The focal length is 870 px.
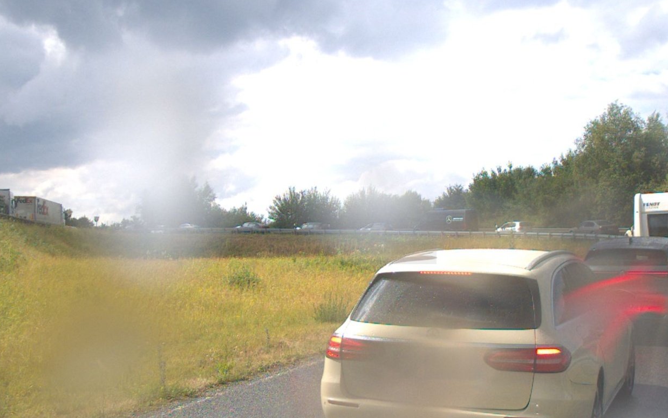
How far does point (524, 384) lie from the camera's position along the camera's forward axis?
5.24m

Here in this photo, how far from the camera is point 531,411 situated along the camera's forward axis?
5.17 meters

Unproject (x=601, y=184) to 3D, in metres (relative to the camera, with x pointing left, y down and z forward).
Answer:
(-23.72, -2.00, 77.43)

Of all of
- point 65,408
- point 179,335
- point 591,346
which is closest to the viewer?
point 591,346

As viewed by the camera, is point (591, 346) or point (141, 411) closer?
point (591, 346)

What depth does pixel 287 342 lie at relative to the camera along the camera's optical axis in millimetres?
13831

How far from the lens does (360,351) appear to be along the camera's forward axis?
564 centimetres

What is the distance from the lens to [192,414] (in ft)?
25.8

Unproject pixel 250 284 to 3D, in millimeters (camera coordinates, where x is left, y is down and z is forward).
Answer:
(2471, 2149, 25790)

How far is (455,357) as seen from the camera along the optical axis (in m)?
5.41

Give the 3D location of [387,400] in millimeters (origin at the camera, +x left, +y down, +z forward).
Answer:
(-343, 1171, 5532)

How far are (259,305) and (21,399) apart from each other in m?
11.0

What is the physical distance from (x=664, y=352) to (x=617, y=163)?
6889cm

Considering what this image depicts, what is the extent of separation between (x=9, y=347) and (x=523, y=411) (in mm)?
9564

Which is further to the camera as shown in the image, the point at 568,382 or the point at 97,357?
the point at 97,357

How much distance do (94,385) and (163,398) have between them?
6.07ft

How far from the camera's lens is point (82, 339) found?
13844 millimetres

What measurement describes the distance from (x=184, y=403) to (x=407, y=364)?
358 centimetres

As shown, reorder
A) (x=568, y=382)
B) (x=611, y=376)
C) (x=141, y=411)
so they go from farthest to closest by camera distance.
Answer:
1. (x=141, y=411)
2. (x=611, y=376)
3. (x=568, y=382)

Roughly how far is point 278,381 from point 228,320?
284 inches

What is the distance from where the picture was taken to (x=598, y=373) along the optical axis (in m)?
5.68

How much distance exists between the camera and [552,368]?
524 centimetres
